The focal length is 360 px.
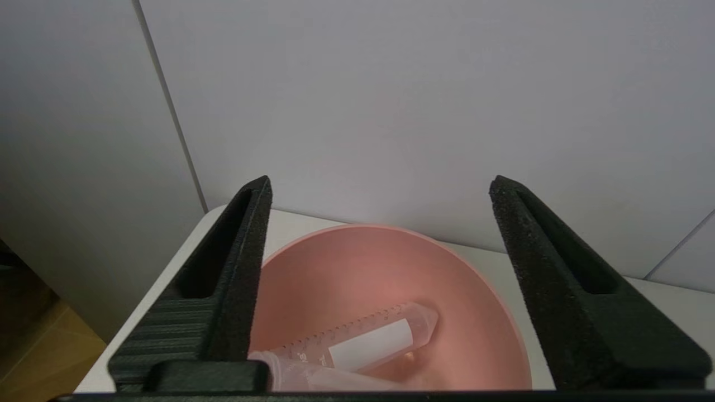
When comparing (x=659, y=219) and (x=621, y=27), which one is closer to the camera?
(x=621, y=27)

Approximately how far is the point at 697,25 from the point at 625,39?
0.095 ft

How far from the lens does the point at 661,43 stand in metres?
0.185

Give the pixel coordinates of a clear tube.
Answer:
(363, 347)

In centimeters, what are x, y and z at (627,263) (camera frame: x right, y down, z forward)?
(22.6, 5.4, 29.5)

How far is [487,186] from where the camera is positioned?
27.3 cm

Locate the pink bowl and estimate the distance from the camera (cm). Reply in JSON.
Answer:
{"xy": [480, 290], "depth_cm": 20.2}

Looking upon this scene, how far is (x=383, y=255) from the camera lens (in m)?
0.236

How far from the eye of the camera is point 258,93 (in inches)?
10.07

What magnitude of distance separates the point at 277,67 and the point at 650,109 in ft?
0.750

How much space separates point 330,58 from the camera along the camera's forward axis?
228 millimetres

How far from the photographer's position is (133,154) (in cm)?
32.7

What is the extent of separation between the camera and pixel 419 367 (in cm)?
22.7

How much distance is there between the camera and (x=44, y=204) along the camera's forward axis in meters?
0.422

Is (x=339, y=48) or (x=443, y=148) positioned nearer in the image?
(x=339, y=48)

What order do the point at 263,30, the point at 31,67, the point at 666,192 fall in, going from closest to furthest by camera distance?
the point at 263,30 → the point at 666,192 → the point at 31,67

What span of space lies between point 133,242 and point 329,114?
0.333 m

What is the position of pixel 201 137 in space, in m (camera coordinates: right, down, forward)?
(-0.125, -0.050, 0.295)
